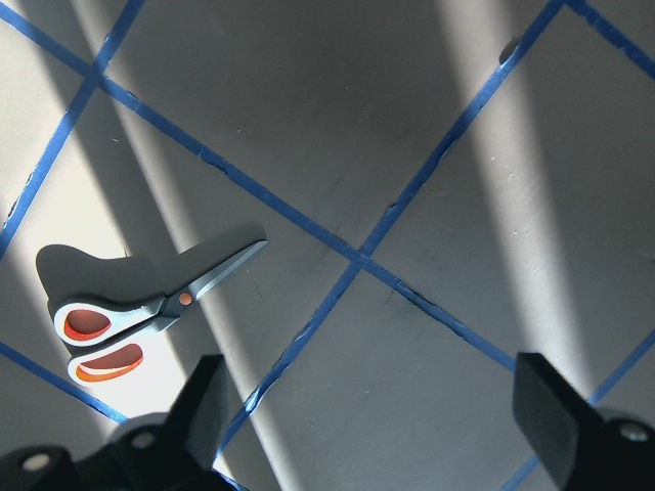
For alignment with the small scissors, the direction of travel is left.
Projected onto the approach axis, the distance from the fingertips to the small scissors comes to 20.7 cm.
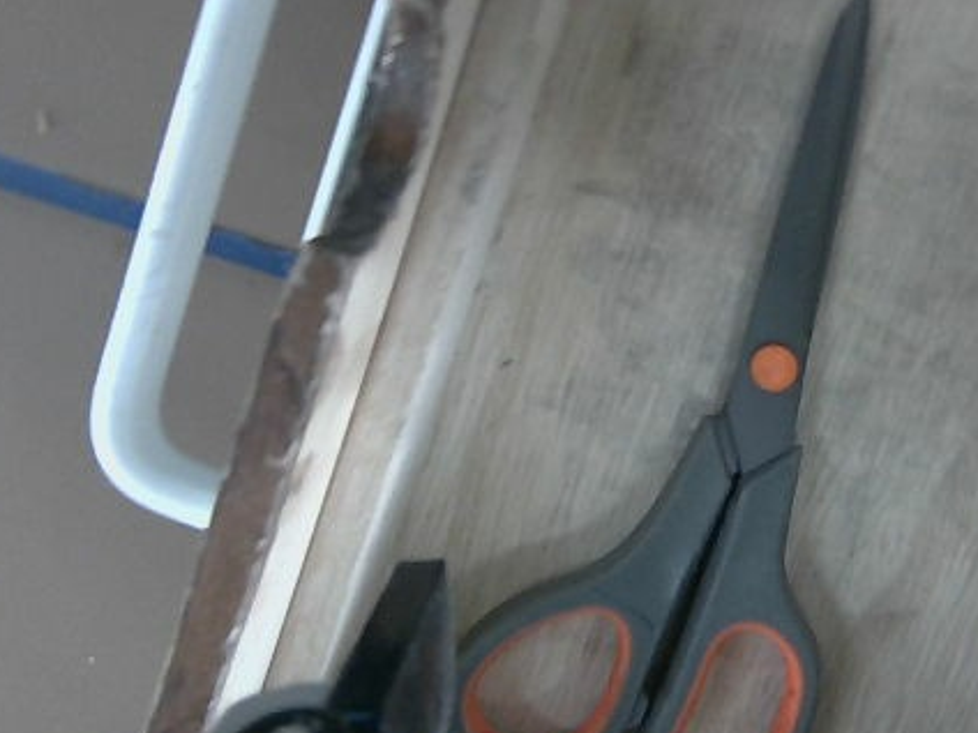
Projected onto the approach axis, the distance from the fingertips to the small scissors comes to 6.7 cm.
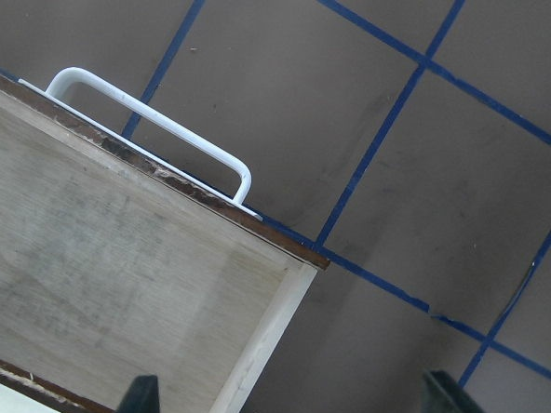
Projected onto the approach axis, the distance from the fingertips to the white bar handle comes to 16.8 cm.
